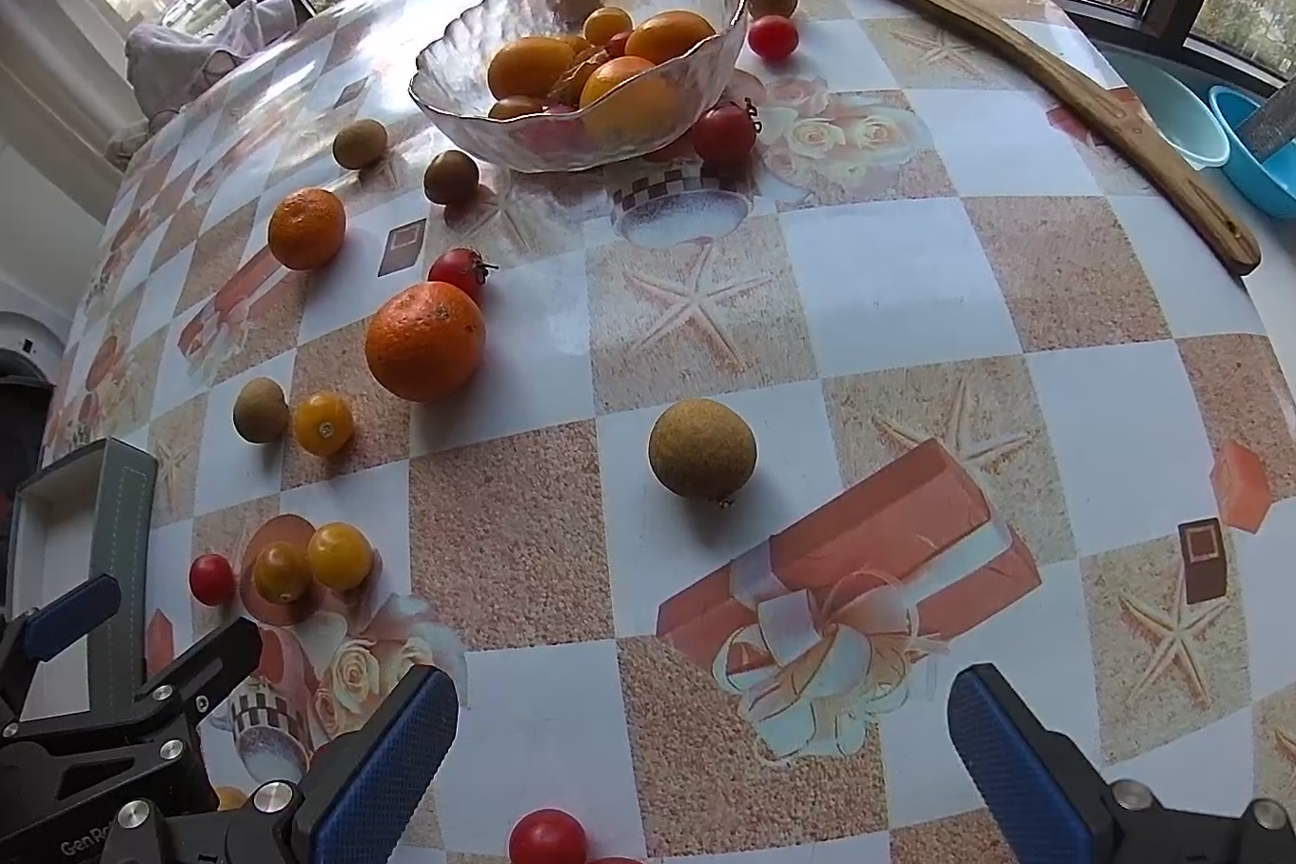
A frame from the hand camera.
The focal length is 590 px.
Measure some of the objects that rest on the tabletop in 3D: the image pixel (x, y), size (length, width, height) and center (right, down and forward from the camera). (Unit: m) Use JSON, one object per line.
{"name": "yellow cherry tomato", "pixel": [340, 557], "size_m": [0.021, 0.018, 0.019], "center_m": [-0.097, 0.037, 0.166]}
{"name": "yellow cherry tomato", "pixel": [323, 422], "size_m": [0.019, 0.019, 0.019], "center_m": [-0.112, -0.005, 0.185]}
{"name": "red cherry tomato", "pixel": [725, 134], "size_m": [0.021, 0.017, 0.019], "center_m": [0.025, -0.103, 0.187]}

